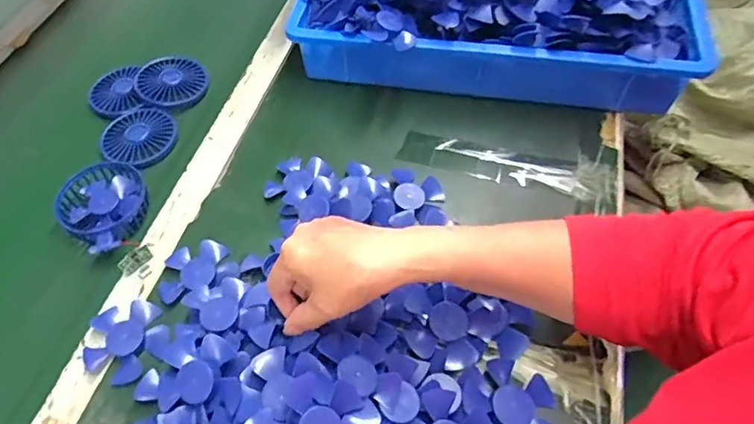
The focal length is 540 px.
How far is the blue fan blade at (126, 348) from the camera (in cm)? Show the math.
Edges: (145, 300), (113, 386)
Physical size ≈ 8.0 cm
Size in the image = √((145 − 113)² + (386 − 300)²) = 92 px
Distance from the camera = focal length × physical size / size in the image = 540 × 8.0 / 92 = 47.0 cm
